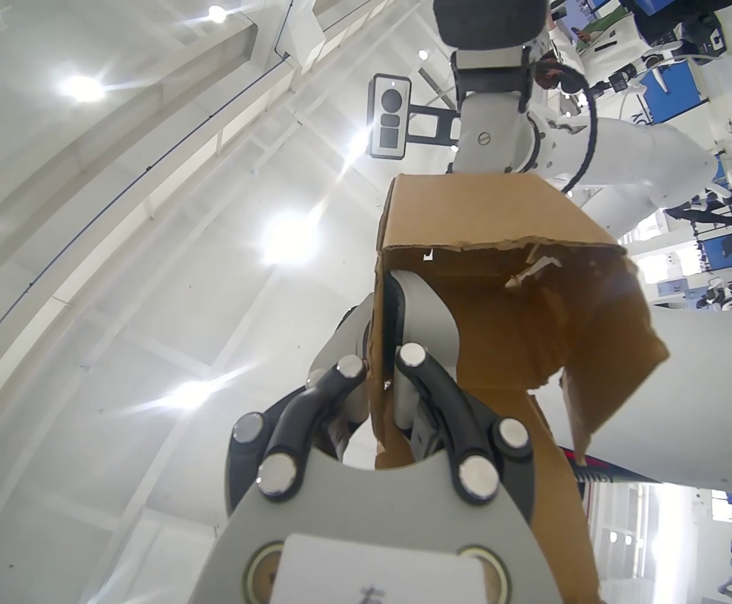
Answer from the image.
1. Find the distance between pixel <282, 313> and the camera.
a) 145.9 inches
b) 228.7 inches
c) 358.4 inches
a)
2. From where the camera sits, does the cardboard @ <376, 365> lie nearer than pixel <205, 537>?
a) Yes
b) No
a)
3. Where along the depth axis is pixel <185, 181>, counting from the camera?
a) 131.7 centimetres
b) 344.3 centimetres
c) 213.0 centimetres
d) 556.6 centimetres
b)
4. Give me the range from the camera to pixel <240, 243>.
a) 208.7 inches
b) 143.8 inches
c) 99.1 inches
b)
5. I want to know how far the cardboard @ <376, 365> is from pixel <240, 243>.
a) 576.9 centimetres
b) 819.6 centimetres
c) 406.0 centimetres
c)
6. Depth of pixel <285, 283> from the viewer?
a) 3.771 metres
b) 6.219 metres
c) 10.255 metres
a)
